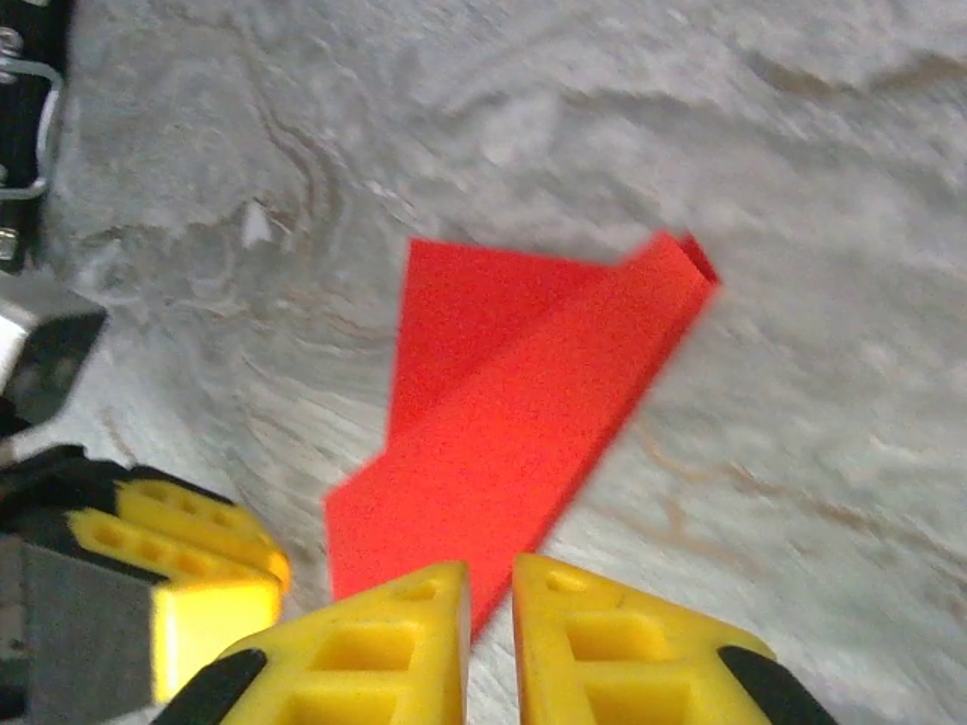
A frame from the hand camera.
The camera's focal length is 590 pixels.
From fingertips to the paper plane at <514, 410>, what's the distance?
About 59 millimeters.

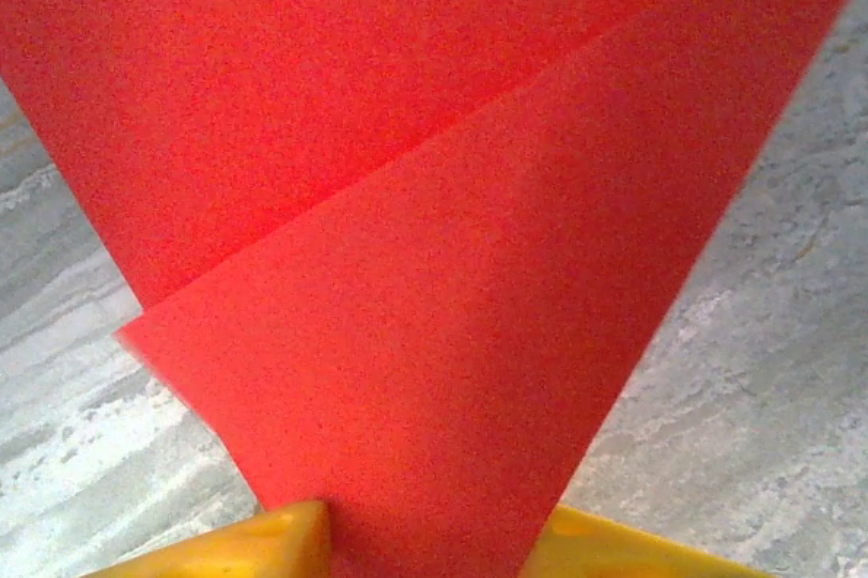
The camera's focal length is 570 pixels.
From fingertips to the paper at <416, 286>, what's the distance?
About 40 millimeters.

